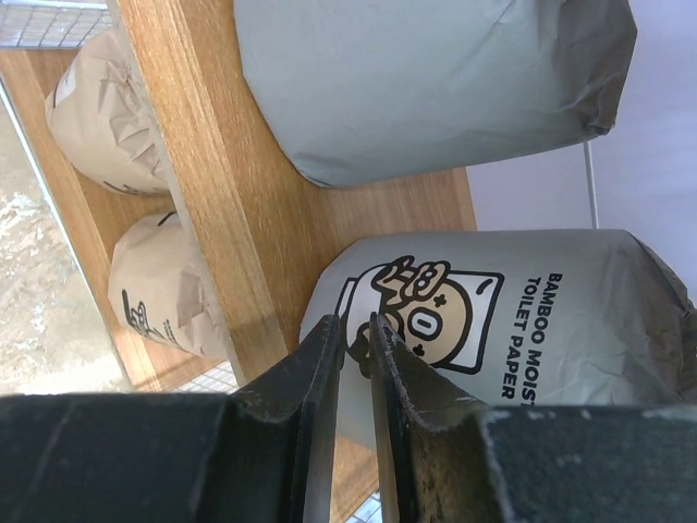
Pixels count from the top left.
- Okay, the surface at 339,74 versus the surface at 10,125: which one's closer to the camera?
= surface at 339,74
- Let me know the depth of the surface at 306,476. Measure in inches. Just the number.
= 2.4
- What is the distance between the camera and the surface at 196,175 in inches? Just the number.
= 6.1
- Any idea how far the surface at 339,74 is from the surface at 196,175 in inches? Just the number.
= 2.5
